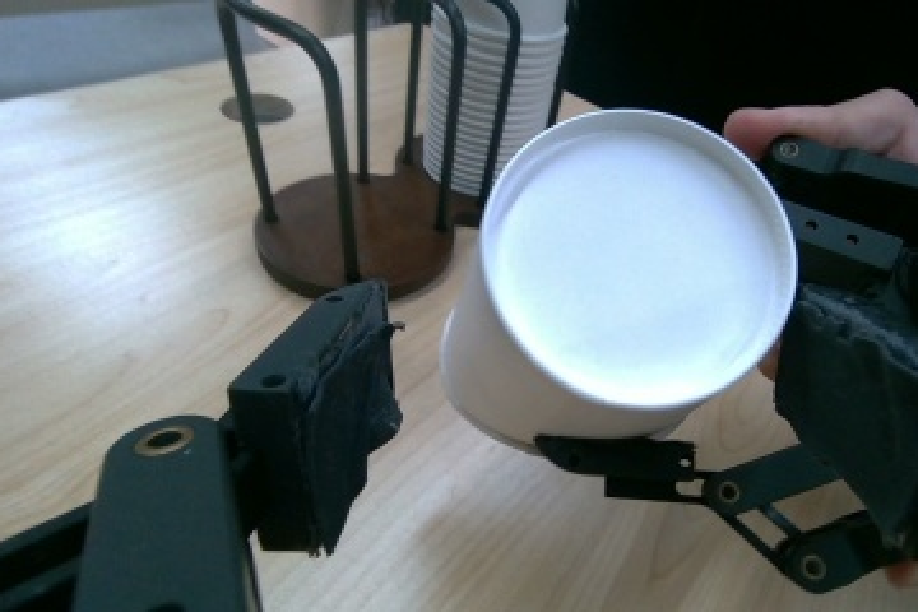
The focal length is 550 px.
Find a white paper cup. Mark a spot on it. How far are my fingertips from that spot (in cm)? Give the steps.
Where the fingertips would meet: pixel (580, 338), depth ≈ 11.2 cm
White paper cup: pixel (626, 299), depth ≈ 9.9 cm
Forward = object depth - fingertip depth = 9.9 - 11.2 = -1.3 cm
Right of the fingertips ≈ 0.7 cm
Down from the fingertips ≈ -0.8 cm
Total distance = √(forward² + right² + down²) = √((-1.3)² + 0.7² + (-0.8)²) = 1.7 cm
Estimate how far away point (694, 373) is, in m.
0.10
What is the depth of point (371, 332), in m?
0.09
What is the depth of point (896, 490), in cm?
7.3
